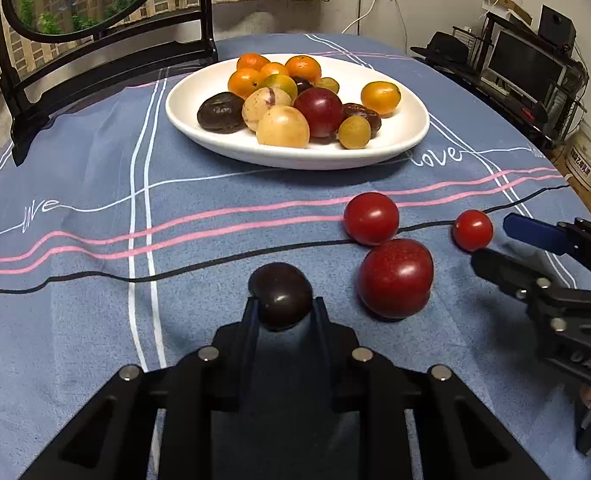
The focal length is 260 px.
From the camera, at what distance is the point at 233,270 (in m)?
0.139

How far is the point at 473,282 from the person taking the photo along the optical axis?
14.1cm

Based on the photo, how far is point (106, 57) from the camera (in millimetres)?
613

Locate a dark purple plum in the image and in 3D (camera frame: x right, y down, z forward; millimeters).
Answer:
(281,296), at (-6, 25, 113)

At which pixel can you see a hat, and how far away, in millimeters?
(445, 49), 780 millimeters

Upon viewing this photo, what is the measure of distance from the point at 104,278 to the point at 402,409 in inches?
6.16

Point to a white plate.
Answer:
(207, 93)

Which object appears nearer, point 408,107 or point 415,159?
point 415,159

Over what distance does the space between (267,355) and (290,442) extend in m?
0.044

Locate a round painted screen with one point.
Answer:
(82, 3)

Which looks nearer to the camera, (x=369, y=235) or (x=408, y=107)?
(x=369, y=235)

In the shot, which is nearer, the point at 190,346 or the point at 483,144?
the point at 190,346

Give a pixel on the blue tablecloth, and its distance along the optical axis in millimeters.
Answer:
[69,308], 109 millimeters

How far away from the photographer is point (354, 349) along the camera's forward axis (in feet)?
0.267

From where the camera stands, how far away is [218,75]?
0.263m

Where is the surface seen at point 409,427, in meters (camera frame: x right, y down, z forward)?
(0.055, 0.089, 0.093)

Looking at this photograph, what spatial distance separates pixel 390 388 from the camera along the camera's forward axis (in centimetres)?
6.3

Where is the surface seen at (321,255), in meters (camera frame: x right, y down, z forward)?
(0.015, 0.008, 0.148)

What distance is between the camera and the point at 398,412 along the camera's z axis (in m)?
0.053

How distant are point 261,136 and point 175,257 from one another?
0.098 metres

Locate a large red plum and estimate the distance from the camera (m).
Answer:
(395,277), 0.109 m

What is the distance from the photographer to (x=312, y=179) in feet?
0.606

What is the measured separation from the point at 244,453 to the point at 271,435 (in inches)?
0.60
